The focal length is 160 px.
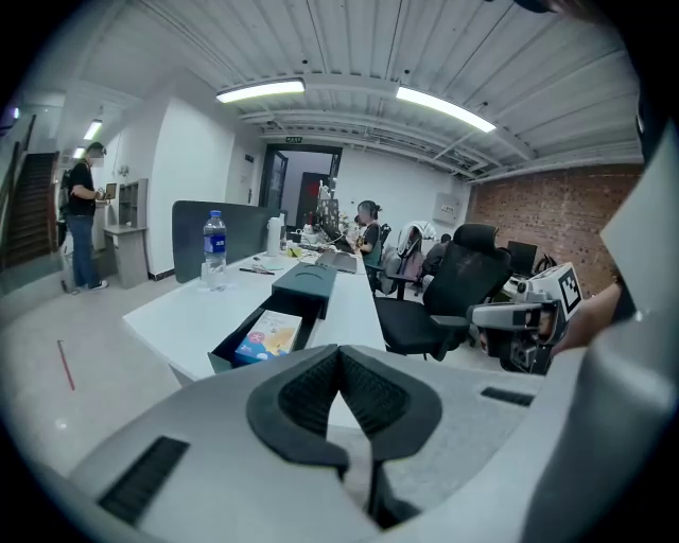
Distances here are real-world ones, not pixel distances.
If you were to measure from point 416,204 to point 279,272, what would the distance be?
3641mm

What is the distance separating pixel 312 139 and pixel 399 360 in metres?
4.139

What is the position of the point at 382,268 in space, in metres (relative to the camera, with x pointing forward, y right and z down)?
(1.517, 0.426, -0.016)

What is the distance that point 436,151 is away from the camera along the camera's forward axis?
2.428m

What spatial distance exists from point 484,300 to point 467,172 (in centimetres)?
355.4

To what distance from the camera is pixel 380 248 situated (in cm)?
174.9

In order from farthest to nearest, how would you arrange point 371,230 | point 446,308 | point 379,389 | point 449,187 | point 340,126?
point 449,187, point 340,126, point 371,230, point 446,308, point 379,389

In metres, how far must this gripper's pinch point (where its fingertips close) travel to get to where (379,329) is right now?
0.315

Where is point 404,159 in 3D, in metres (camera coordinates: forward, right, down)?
(2.977, 1.468, -2.470)

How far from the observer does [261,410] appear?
41 millimetres

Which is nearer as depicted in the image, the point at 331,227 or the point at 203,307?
the point at 203,307

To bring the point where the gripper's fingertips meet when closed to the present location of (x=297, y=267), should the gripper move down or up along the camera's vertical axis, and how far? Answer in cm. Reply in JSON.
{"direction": "up", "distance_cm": 6.2}

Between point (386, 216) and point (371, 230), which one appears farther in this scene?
point (386, 216)

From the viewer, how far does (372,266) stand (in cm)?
150.6

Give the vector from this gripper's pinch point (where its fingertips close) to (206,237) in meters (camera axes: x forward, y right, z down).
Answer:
(0.233, -0.355, -0.141)

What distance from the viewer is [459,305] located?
79.9cm

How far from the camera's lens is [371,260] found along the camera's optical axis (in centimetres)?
166.8

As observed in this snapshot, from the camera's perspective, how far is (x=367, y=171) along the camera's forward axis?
3.127m

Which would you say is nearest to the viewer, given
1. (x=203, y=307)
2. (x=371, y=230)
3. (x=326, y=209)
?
(x=203, y=307)

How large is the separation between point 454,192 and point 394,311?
12.562 feet

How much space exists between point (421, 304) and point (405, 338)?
0.505 meters

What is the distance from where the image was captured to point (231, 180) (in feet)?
7.818

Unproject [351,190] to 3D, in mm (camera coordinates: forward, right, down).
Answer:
(3289, 287, -1770)

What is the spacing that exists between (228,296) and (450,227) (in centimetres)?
437.5

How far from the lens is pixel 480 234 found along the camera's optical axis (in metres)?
0.737

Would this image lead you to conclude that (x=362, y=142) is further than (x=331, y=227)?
Yes

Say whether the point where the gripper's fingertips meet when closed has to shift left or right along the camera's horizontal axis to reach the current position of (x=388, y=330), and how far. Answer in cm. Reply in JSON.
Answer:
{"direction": "right", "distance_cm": 26.1}
